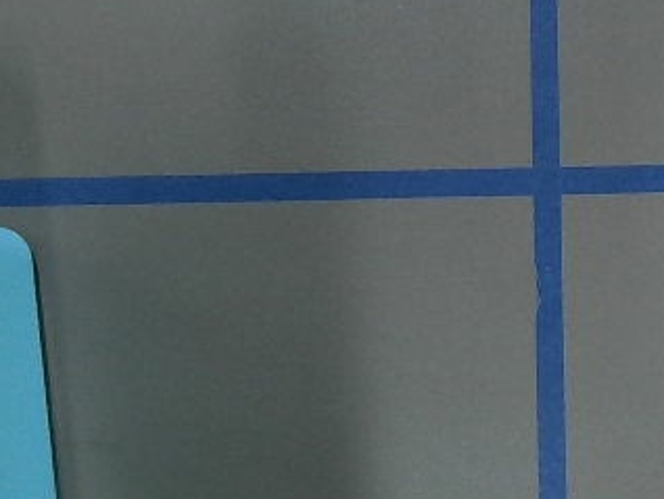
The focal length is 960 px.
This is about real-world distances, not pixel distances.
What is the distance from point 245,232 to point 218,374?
0.05m

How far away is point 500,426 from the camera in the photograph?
1.132ft

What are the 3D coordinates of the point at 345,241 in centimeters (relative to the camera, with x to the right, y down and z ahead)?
(0.5, -0.3, 34.8)

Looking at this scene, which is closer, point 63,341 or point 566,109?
point 566,109

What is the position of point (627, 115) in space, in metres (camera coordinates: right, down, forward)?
(0.105, -0.047, 0.331)

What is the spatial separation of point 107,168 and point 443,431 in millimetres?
153

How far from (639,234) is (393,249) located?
0.290ft

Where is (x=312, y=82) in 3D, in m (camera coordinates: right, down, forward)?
(-0.007, -0.060, 0.346)

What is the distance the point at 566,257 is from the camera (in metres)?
0.34

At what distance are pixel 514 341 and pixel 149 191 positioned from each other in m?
0.14

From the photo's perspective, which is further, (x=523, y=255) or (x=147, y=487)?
(x=147, y=487)

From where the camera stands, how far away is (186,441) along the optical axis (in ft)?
1.18

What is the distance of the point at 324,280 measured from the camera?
35.0cm

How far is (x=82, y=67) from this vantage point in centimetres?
35.7

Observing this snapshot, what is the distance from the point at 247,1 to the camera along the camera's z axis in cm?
34.7

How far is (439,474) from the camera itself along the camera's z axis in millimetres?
349

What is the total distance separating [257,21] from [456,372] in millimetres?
144

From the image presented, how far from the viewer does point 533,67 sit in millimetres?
335

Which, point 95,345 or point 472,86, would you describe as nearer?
point 472,86

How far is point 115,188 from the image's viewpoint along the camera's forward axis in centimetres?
35.8

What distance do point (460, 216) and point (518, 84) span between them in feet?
0.17
